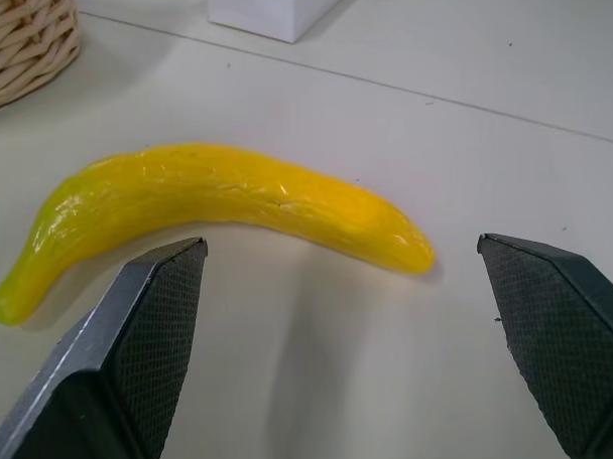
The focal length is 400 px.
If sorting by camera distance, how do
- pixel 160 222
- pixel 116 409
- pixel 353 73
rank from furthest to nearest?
pixel 353 73 > pixel 160 222 > pixel 116 409

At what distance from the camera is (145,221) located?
0.15m

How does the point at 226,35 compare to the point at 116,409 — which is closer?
the point at 116,409

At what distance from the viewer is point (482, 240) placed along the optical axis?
0.327 feet

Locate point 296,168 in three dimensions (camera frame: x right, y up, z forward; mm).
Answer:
(-4, 24, 156)

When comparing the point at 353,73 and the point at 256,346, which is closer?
the point at 256,346

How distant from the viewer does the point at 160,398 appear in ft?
0.23

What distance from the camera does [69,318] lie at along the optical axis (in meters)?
0.13

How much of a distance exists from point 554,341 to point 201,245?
77 mm

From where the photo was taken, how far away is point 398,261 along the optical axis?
0.481ft

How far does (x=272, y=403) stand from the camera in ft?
0.40

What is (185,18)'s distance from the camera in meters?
0.29

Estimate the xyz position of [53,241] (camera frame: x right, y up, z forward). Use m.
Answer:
(-0.087, -0.004, 0.136)

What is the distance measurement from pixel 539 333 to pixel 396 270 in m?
0.09

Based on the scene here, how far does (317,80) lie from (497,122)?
0.358ft

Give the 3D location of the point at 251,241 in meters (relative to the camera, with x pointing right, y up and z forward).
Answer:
(-0.023, -0.005, 0.164)

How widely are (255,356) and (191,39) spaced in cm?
22.9

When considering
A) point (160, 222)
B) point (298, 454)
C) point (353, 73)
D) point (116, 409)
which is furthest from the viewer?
point (353, 73)

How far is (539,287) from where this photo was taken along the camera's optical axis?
0.247 ft

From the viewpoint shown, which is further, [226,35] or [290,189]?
[226,35]

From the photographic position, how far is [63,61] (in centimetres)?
23.3

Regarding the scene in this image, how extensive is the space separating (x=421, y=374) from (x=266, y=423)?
52 mm

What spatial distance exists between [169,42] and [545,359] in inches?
10.93
